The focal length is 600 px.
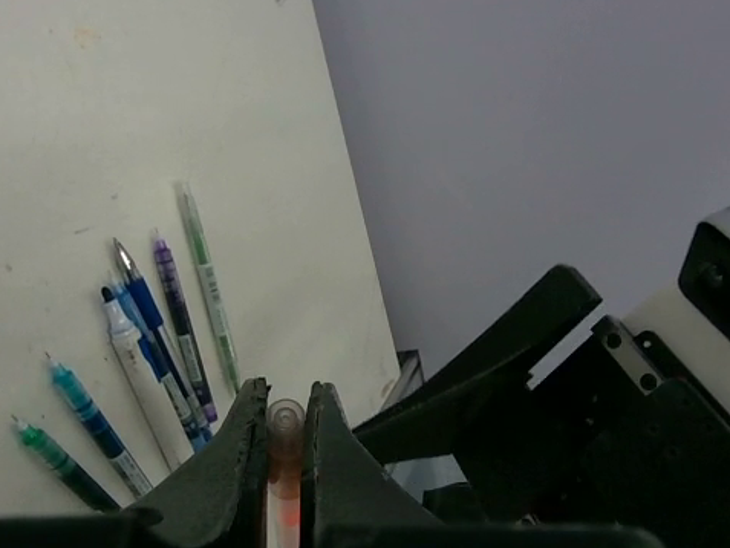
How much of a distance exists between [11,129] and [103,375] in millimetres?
125

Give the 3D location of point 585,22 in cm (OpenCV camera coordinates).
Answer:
(21.6, -24.7, 60.1)

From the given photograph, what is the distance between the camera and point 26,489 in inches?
9.69

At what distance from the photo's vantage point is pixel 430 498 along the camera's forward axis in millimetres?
470

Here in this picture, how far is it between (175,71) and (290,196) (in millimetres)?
155

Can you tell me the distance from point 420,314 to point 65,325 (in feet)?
1.691

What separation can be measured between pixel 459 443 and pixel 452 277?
1.596 ft

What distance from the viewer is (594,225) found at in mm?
655

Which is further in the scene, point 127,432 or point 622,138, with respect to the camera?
point 622,138

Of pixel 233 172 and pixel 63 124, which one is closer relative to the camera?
pixel 63 124

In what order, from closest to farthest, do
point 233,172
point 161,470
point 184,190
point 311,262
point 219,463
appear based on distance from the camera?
point 219,463, point 161,470, point 184,190, point 233,172, point 311,262

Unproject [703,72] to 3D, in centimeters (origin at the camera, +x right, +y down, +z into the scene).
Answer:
(32.1, -19.1, 58.4)

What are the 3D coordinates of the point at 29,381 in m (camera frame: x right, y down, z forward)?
(-0.149, 0.048, 0.256)

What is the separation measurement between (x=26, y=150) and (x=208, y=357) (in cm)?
16.3

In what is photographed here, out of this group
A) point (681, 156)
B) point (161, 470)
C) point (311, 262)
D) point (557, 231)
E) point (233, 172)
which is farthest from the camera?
point (557, 231)

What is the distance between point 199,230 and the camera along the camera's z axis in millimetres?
377

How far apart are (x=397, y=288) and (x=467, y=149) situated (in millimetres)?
188

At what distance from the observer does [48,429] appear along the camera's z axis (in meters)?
0.260

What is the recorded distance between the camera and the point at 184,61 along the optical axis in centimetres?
39.9

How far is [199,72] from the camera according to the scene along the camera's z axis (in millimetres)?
415

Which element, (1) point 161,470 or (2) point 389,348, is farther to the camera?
(2) point 389,348

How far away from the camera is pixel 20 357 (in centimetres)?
25.3

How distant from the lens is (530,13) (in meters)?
0.613
